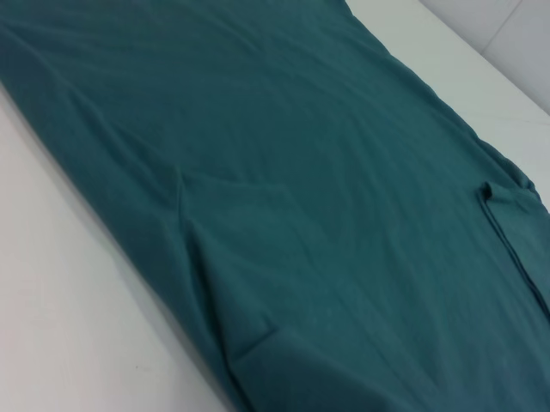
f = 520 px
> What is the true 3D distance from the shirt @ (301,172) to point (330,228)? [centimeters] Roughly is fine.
6 centimeters
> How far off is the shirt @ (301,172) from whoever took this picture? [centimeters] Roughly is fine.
39 centimeters
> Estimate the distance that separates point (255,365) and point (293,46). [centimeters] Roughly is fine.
42 centimeters
